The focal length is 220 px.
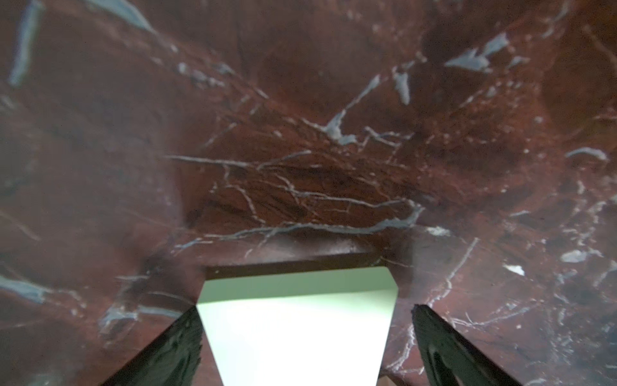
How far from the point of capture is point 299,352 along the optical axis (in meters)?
0.095

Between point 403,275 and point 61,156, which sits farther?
point 403,275

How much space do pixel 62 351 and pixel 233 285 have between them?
0.303 feet

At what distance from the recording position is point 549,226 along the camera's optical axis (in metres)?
0.091

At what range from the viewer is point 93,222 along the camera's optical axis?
0.241 ft

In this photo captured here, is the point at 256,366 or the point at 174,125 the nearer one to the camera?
the point at 174,125

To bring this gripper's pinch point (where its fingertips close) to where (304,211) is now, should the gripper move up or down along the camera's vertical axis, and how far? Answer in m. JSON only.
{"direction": "up", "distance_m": 0.044}

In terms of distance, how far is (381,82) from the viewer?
0.062 m

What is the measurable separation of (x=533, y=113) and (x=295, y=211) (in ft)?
0.275

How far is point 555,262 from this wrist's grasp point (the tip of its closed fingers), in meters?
0.118

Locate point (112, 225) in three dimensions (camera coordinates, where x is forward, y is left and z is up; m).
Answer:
(0.075, 0.068, -0.011)

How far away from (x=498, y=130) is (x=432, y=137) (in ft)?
0.073

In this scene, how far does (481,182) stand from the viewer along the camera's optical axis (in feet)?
0.260

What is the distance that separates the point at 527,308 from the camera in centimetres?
11.4

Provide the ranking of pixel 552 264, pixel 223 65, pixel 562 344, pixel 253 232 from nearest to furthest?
pixel 223 65 → pixel 253 232 → pixel 552 264 → pixel 562 344

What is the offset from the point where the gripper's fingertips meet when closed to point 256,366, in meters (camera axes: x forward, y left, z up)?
(0.002, 0.023, -0.023)

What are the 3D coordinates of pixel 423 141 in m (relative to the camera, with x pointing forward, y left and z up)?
(0.071, -0.038, 0.016)

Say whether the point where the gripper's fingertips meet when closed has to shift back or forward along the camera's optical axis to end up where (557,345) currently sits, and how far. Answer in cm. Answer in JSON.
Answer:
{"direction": "forward", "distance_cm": 3.8}

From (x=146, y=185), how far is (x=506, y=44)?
0.115 m

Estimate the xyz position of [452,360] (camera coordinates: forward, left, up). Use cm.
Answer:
(7.0, -4.7, -5.1)

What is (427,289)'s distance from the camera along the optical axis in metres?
0.101

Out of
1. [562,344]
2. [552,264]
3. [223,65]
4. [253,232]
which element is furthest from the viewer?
[562,344]

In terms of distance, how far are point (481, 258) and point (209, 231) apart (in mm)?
115

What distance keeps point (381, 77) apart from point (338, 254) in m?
0.061

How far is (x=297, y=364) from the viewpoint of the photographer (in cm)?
9.9

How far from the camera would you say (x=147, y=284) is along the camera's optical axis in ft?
0.284

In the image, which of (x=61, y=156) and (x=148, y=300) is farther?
(x=148, y=300)
